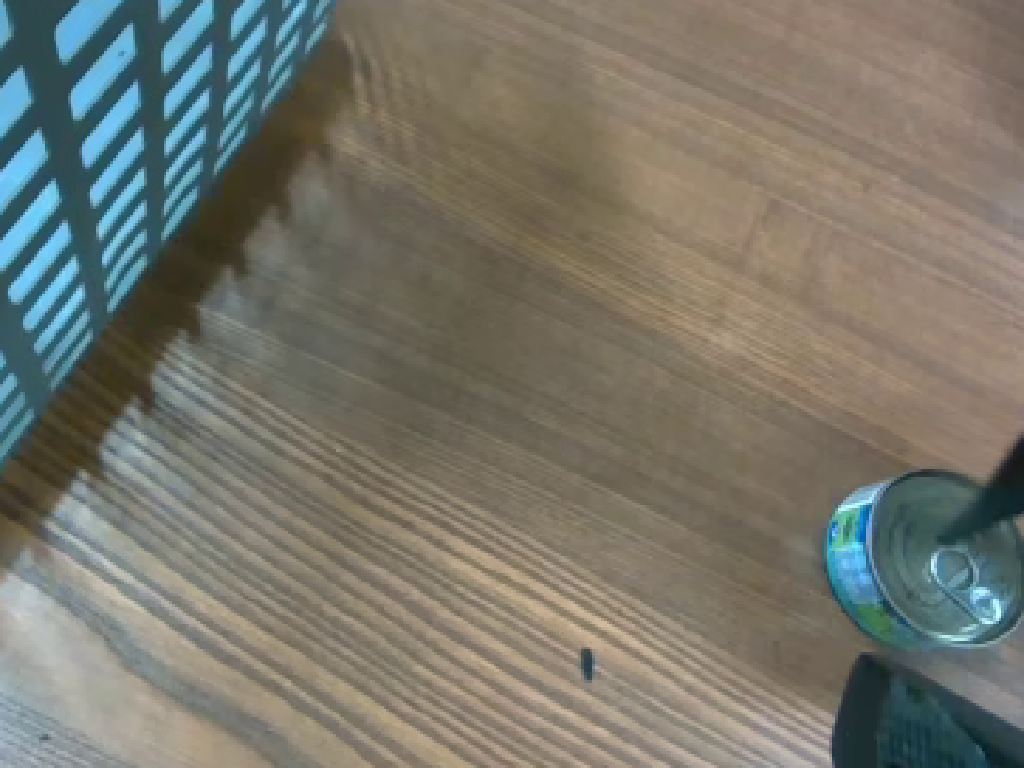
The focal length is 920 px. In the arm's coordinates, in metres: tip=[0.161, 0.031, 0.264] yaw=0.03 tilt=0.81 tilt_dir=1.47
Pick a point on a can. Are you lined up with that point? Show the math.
Can: pixel (929, 594)
Going straight down, the gripper lands at: (281, 708)
Offset right in the image ≈ 0.254 m
Offset up in the image ≈ 0.043 m
Image right, in the arm's axes = (cos(yaw), sin(yaw)) = (cos(0.03), sin(0.03)) = (1.000, 0.030)
Image up, in the arm's axes = (-sin(yaw), cos(yaw)) = (-0.030, 1.000)
Move = offset right · image right + offset up · image up = 0.254 · (1.000, 0.030) + 0.043 · (-0.030, 1.000) = (0.253, 0.051) m
New position = tip + move = (0.161, 0.031) + (0.253, 0.051) = (0.414, 0.082) m
Distance to move = √(0.253² + 0.051²) = 0.258 m
Lined up (within 0.02 m)? 0.258 ≥ 0.02, so no
